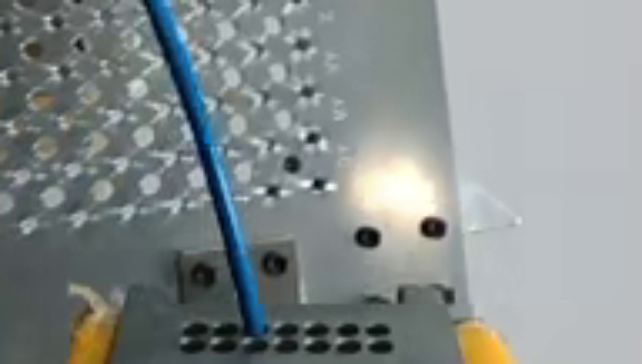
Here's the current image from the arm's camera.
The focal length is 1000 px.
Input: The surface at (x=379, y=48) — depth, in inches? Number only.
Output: 17.0
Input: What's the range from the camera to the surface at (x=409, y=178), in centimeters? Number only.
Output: 43.5
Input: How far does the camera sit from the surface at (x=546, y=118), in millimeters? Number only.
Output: 1142
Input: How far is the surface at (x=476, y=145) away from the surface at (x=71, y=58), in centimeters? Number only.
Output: 76.8
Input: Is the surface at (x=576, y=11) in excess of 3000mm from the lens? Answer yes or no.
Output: No.
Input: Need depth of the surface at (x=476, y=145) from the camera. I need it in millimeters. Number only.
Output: 1122
